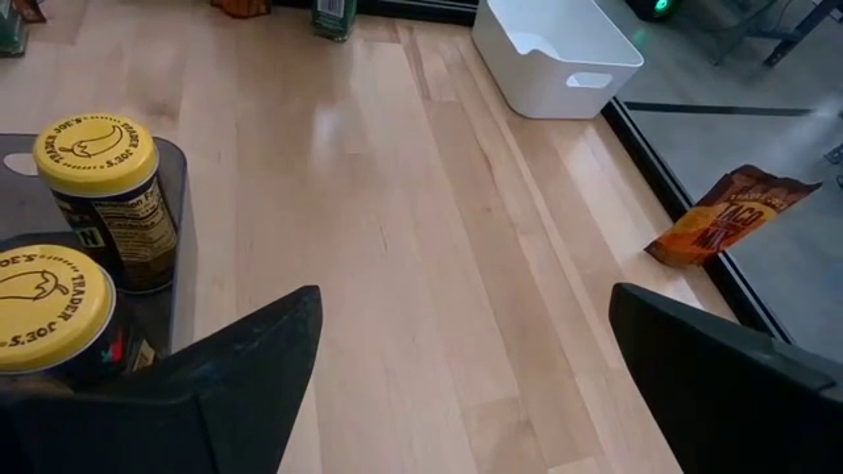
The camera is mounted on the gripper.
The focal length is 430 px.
(1) The yellow-lidded spice jar at pixel (95, 153) is the target. How far do I shift sideways and vertically to align?
(A) 164 millimeters left / 22 millimeters down
(B) 164 millimeters left / 22 millimeters up
(C) 164 millimeters right / 22 millimeters down
(D) 164 millimeters right / 22 millimeters up
Solution: B
(2) Left or right: which way must the jaws travel to line up with the packet at pixel (751, 196)?
(A) right
(B) left
Solution: A
(3) For alignment with the yellow lid at pixel (57, 287), is a rightward move of the end effector required?
(A) No
(B) Yes
Solution: A
(4) Still short of the packet at pixel (751, 196) after the jaws advance 200 millimeters straight ahead?
(A) No
(B) Yes
Solution: B
(5) Robot, how far forward along the tool axis is the yellow lid at pixel (57, 287) from your fingertips?
(A) 86 millimeters
(B) 48 millimeters
(C) 27 millimeters
(D) 16 millimeters
Solution: B
